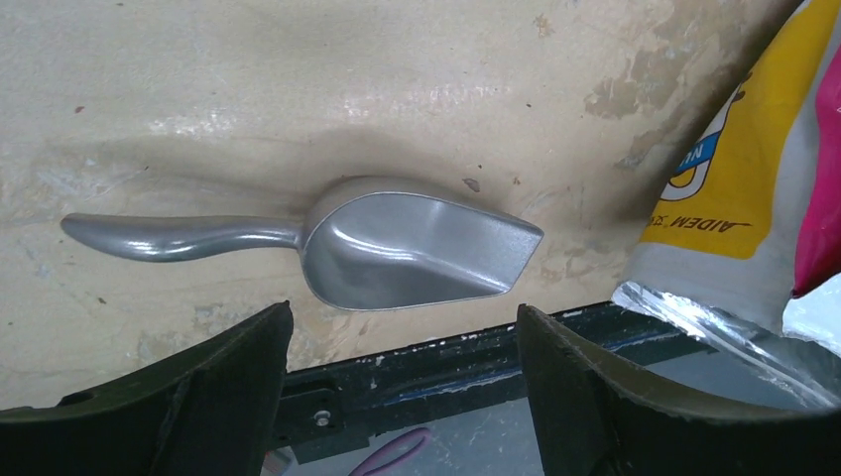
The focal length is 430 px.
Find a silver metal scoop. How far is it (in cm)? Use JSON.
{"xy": [401, 248], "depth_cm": 23.8}
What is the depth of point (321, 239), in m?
0.208
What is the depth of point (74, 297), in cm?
23.5
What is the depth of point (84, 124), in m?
0.184
